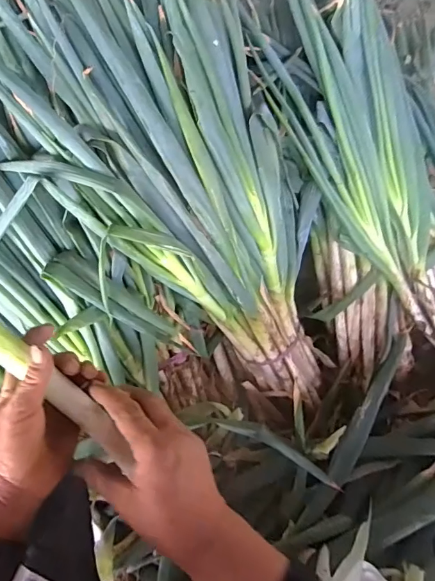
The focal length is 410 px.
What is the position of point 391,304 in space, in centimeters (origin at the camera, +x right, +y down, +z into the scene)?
(36.5, 2.2, 97.5)

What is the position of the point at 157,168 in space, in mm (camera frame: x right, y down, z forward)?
(-91, -182, 594)

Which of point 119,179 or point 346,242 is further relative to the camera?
point 346,242

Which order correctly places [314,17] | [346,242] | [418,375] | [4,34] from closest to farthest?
[4,34], [314,17], [346,242], [418,375]

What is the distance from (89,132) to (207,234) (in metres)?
0.235

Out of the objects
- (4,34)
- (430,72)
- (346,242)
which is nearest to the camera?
(4,34)

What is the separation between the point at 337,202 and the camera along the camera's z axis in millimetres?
856

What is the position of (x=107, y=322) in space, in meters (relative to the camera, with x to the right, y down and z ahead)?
(-0.184, 0.050, 0.665)

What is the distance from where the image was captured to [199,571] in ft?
0.973

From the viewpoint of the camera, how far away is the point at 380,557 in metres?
0.720

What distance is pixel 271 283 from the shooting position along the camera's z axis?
0.782 m

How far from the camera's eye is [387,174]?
0.878 meters

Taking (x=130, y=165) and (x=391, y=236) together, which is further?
(x=391, y=236)

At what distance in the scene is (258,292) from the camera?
2.537 feet

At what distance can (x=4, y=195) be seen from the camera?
584 mm

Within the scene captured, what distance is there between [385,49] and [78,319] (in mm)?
735

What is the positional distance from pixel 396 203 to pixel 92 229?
2.070 feet

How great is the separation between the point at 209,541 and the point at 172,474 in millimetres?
48

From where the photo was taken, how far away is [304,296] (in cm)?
108.0

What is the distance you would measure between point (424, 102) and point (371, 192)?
1.358 feet

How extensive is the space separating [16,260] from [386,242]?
2.392 feet

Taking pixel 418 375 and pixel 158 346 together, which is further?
pixel 418 375

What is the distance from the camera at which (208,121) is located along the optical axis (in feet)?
1.922
